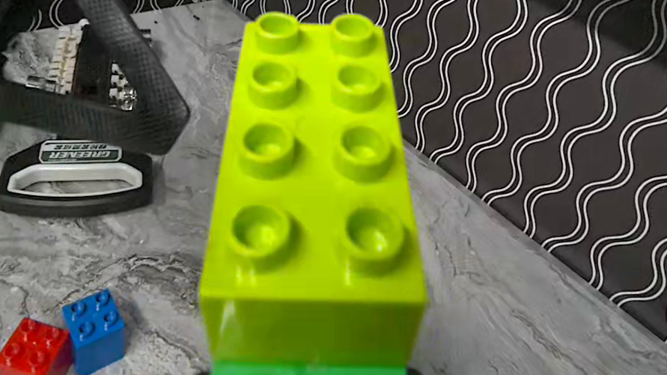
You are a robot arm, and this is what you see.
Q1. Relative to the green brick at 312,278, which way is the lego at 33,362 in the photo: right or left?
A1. left

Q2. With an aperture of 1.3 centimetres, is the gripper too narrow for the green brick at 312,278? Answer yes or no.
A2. yes

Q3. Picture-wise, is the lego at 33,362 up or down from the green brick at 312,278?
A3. down

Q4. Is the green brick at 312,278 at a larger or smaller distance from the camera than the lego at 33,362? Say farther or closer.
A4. closer

